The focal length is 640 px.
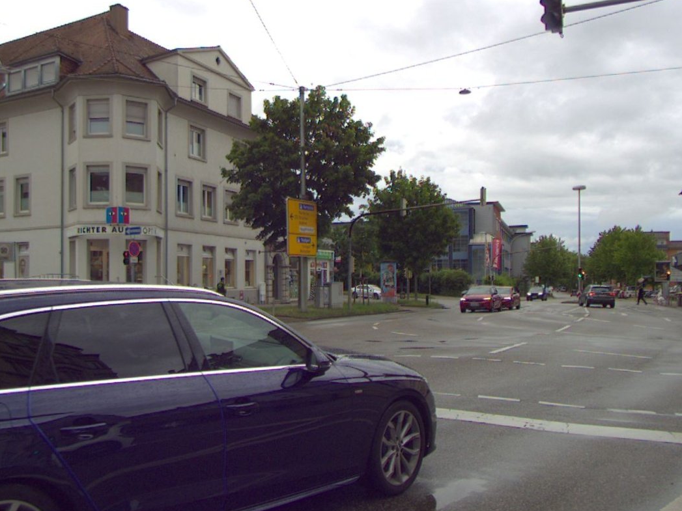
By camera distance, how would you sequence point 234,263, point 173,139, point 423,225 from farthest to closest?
point 423,225 > point 234,263 > point 173,139

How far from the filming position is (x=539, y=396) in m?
8.49

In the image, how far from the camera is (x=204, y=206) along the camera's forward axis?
126ft

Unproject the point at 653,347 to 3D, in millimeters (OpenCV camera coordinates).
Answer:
(6379, 1872, 14613)

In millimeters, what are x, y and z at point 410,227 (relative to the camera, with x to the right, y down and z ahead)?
(5267, -2137, 52781)

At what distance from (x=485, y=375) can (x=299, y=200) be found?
2080cm

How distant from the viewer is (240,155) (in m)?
31.3

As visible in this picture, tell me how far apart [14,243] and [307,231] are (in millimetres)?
16803

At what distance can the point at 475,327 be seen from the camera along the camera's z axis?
740 inches

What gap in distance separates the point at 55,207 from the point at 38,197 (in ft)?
4.74

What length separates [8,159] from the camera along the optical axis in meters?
33.5

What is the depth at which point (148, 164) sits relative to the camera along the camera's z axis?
31.7 metres

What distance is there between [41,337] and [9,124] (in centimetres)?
3602

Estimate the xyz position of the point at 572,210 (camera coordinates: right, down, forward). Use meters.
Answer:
(20.51, -3.85, 62.73)

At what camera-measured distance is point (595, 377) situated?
10.3 meters

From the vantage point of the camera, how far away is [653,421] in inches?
284

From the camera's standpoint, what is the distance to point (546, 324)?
68.5ft

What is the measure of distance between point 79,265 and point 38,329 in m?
29.6

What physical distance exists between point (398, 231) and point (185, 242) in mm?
21343

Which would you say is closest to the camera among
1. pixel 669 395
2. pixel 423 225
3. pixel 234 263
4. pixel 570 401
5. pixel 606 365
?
pixel 570 401

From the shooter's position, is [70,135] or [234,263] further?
[234,263]

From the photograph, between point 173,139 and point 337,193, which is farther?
point 173,139

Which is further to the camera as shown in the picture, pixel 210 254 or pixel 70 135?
pixel 210 254
